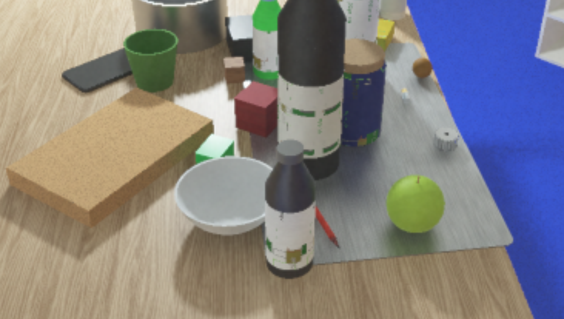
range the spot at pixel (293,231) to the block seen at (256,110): 29.8 cm
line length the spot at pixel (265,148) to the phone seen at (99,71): 34.5 cm
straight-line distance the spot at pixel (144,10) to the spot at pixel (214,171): 41.4 cm
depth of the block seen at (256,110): 115.5 cm
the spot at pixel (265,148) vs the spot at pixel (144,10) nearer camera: The spot at pixel (265,148)
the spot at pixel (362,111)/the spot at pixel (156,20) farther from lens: The spot at pixel (156,20)
